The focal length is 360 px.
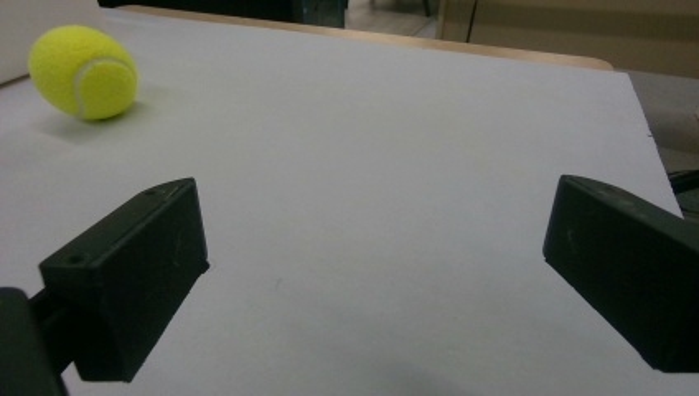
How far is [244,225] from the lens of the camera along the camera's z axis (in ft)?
0.635

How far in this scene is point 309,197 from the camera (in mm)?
210

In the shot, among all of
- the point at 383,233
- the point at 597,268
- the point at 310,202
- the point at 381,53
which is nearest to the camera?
the point at 597,268

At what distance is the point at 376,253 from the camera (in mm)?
176

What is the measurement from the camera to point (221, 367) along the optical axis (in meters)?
0.135

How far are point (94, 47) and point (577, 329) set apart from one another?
334 millimetres

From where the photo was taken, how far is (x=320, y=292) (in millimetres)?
160

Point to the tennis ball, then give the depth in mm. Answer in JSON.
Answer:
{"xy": [83, 73], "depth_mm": 247}

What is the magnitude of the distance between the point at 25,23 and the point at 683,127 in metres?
1.856

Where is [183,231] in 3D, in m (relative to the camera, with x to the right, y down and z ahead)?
(-0.038, 0.008, 0.082)

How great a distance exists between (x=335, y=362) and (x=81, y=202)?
181 mm

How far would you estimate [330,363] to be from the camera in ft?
0.443

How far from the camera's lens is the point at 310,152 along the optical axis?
0.804 feet

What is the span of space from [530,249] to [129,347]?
170mm

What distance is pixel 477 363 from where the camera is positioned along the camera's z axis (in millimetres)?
133

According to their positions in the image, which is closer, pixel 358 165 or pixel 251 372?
pixel 251 372

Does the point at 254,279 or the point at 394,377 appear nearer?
the point at 394,377

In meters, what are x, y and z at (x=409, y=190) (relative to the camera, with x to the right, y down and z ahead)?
(0.036, -0.004, 0.212)
